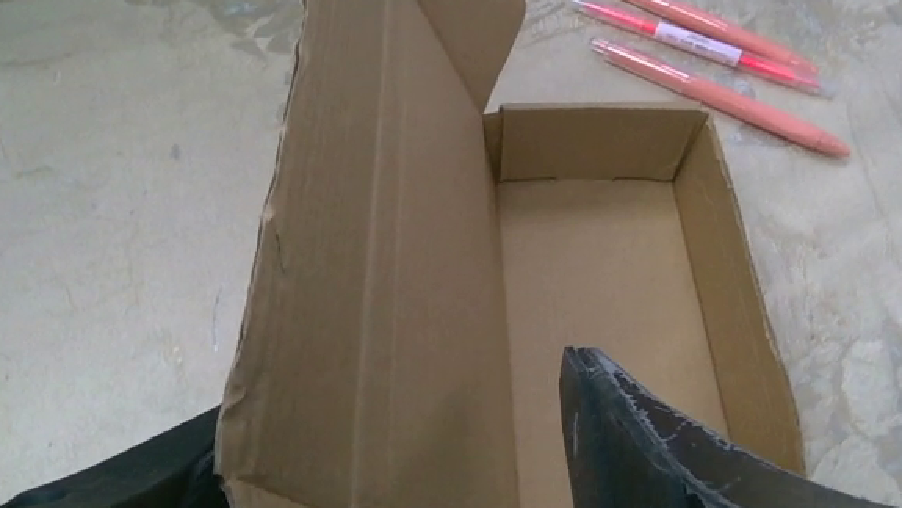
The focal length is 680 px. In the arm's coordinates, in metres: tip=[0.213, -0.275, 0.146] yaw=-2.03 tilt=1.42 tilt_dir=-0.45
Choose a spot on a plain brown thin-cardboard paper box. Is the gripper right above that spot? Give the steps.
Plain brown thin-cardboard paper box: pixel (379, 447)
Where the gripper would land: (453, 401)
Offset right in the image ≈ -0.012 m
Offset up in the image ≈ -0.024 m
Image right, in the arm's axes = (cos(yaw), sin(yaw)) = (cos(-2.03), sin(-2.03)) = (-0.443, -0.896)
Image up, in the arm's axes = (-sin(yaw), cos(yaw)) = (0.896, -0.443)
Move = offset right × image right + offset up × image up = -0.012 × (-0.443, -0.896) + (-0.024) × (0.896, -0.443) = (-0.016, 0.021) m
Goal = tip + move = (0.213, -0.275) + (-0.016, 0.021) = (0.197, -0.254) m
Distance to move = √((-0.016)² + 0.021²) = 0.026 m
Lined up (within 0.02 m)? 0.026 ≥ 0.02, so no
